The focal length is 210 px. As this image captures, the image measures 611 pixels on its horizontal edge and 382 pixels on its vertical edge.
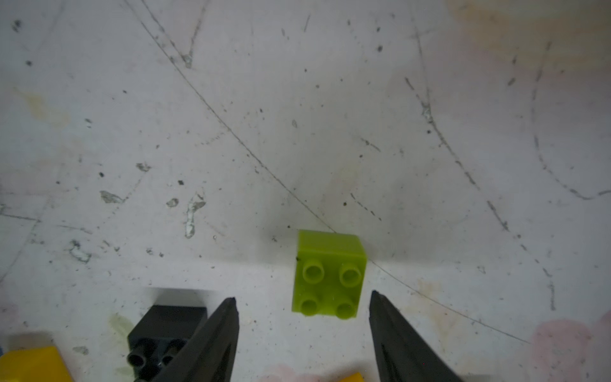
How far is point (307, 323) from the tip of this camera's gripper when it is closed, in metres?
0.04

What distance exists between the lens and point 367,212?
111mm

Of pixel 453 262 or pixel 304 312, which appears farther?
pixel 453 262

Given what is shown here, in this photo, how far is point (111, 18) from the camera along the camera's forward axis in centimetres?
9.1

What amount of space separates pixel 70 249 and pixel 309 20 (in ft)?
0.54

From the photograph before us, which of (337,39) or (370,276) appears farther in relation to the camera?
(370,276)

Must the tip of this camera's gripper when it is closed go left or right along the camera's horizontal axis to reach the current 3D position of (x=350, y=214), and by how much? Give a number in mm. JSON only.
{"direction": "right", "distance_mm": 24}

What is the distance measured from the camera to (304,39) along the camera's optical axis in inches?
3.65

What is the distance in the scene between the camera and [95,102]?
9.9 centimetres

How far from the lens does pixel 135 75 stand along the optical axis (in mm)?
96

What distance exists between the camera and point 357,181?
108 millimetres

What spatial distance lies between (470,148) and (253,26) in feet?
0.37

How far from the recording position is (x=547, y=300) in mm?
124

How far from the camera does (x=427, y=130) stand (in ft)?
0.33

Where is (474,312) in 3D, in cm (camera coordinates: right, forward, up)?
(10.1, 12.6, -6.8)

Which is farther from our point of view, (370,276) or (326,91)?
(370,276)

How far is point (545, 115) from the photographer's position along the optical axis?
0.10m

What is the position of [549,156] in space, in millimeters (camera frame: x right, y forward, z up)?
(121, 105, 15)

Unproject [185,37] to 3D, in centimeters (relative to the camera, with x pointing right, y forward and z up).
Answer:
(-5.0, 9.2, 6.1)

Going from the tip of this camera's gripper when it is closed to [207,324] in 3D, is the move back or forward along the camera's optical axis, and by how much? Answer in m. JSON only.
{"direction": "back", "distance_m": 0.019}

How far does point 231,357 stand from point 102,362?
0.11m

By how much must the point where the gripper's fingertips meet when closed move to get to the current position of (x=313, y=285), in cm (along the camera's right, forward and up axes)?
(0.5, 0.1, 1.0)

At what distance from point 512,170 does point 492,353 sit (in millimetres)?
109

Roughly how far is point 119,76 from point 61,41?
0.03m

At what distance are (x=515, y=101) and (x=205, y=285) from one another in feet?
0.59
